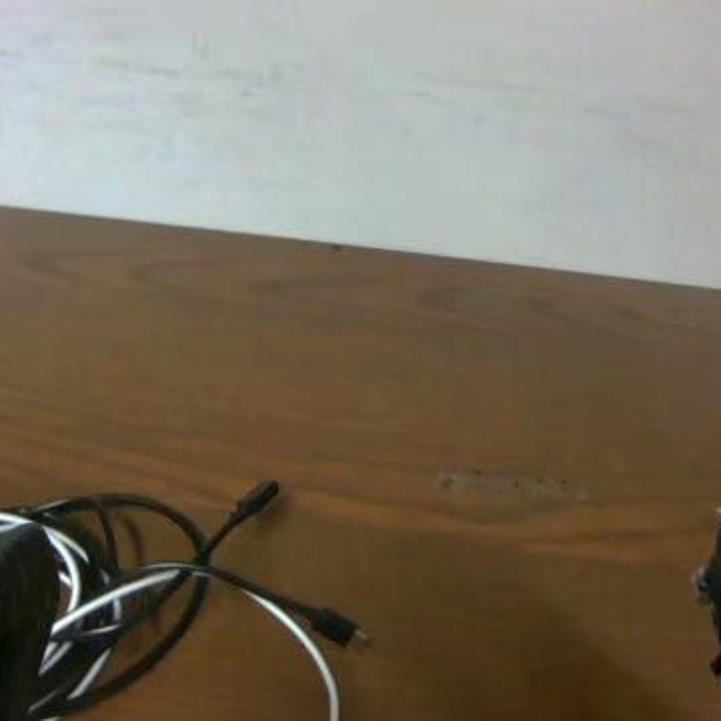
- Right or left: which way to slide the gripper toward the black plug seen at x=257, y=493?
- Left, no doubt.
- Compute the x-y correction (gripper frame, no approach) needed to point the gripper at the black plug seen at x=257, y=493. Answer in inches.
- To center the black plug seen at x=257, y=493 on the tool axis, the gripper moves 2.1 inches to the left and 4.4 inches down.
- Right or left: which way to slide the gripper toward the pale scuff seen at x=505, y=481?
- Right, no doubt.
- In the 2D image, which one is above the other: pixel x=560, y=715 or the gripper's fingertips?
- In the 2D image, the gripper's fingertips are above pixel x=560, y=715.
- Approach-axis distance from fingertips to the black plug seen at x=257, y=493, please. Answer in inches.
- Estimated 7.0 inches.
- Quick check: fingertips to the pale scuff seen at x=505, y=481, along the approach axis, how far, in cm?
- Something like 22.3 centimetres.
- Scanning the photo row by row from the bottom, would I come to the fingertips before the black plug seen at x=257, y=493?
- Yes.
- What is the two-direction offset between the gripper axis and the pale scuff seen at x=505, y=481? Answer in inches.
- Shift 2.9 inches to the right and 5.4 inches down.
